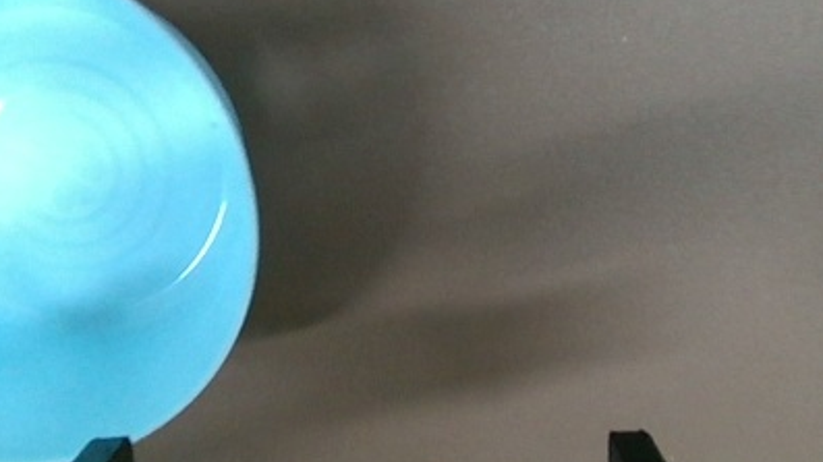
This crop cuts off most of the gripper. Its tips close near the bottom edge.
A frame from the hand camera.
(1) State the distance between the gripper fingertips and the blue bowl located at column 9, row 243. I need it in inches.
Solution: around 4.9 inches
